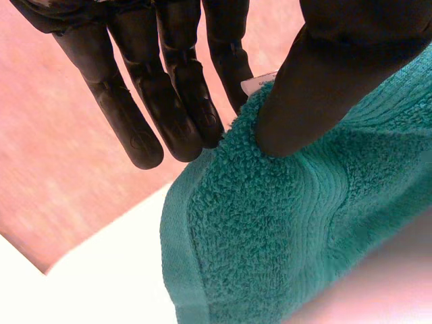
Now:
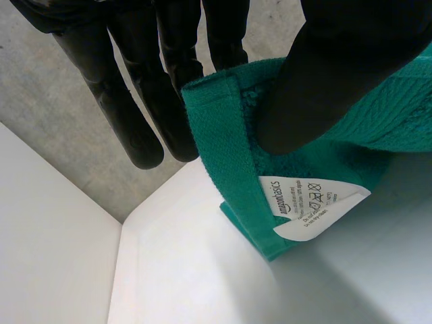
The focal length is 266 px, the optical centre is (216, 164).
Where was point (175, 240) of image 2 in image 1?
[101, 305]
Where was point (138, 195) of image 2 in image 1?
[69, 243]
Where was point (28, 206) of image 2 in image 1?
out of view
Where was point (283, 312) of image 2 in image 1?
out of view
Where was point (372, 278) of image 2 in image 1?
out of view
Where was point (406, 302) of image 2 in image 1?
out of view
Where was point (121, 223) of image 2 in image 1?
[44, 274]
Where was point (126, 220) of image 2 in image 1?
[51, 271]
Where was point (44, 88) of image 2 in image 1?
out of view
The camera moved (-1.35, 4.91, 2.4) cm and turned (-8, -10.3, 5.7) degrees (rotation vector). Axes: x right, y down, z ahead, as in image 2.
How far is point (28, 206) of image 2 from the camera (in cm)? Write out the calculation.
Same point in image 1: out of view, so can't triangulate
Depth by eye ≈ 47.7 cm
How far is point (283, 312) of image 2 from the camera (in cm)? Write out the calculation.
Same point in image 1: out of view, so can't triangulate
Depth by eye ≈ 23.4 cm
